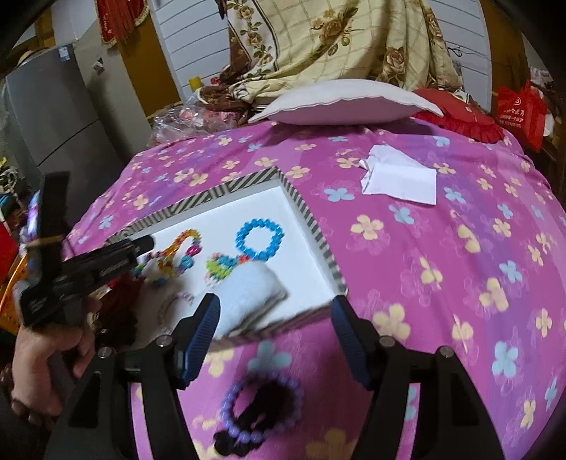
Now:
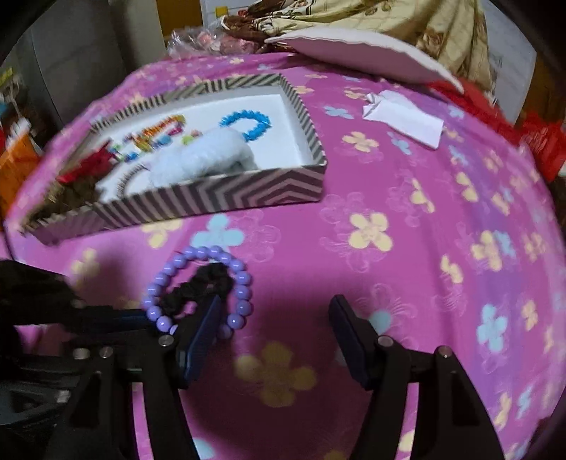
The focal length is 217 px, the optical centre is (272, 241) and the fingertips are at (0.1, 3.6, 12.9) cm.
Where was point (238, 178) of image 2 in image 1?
[279, 322]
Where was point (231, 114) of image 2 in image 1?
[243, 226]
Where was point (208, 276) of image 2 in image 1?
[271, 397]
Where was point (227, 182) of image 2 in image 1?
[270, 326]
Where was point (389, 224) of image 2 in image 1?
[405, 312]
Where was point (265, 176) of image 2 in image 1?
[301, 315]
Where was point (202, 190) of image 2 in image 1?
[250, 334]
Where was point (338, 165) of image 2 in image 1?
[353, 265]
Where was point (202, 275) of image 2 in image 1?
[264, 393]
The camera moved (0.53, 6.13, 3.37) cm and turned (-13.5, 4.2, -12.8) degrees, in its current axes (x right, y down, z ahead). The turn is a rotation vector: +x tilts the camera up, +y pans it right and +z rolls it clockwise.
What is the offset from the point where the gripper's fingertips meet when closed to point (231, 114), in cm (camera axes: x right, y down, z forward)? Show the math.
In image 1: (243, 226)
Lens distortion: too large to triangulate
Depth ≈ 22.8 cm
Right of the camera ≈ -5.1 cm
Down from the camera ≈ -15.5 cm
Offset = (right, down, depth) - fingertips = (-5.1, -15.5, 22.8) - (0.1, 3.6, 12.9) = (-5.2, -19.1, 9.9) cm
Would closing now pinch that exact spot? no
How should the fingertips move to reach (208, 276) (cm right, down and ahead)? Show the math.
In image 1: (271, 397)
Lens distortion: too large to triangulate
Depth ≈ 12.8 cm
Right of the camera = (x - centre x) × depth / focal length = (208 - 272) × 12.8 / 217 = -3.8 cm
Down from the camera = (y - centre y) × depth / focal length = (276 - 241) × 12.8 / 217 = 2.1 cm
Offset = (right, down, depth) - fingertips = (-3.8, 2.1, 12.8) - (0.1, 3.6, 12.9) = (-3.9, -1.5, -0.1) cm
Would closing now pinch that exact spot? maybe
